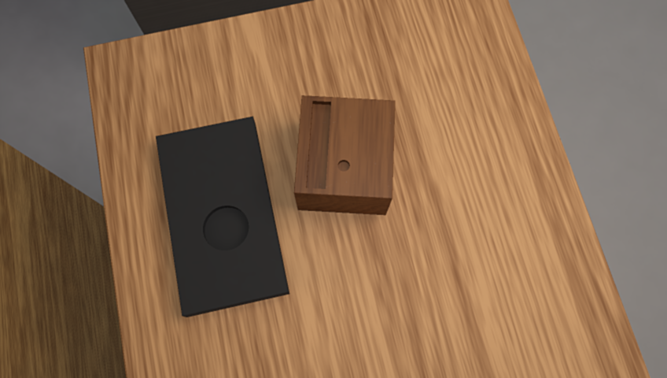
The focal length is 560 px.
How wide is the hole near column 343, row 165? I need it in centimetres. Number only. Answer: 1.3
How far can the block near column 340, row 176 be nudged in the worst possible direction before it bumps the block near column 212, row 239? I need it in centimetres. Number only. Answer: 2.8
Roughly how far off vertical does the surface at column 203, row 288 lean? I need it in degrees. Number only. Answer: 90
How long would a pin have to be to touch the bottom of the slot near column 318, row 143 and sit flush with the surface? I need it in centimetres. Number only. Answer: 0.8
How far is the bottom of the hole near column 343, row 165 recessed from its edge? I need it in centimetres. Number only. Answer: 0.6
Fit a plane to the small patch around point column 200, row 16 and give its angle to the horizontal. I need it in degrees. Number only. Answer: 90
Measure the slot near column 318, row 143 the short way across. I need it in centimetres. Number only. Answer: 2.1
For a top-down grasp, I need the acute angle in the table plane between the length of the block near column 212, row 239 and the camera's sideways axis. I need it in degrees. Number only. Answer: 77
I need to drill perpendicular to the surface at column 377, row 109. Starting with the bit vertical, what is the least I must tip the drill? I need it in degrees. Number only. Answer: 0
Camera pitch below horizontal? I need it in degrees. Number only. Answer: 74
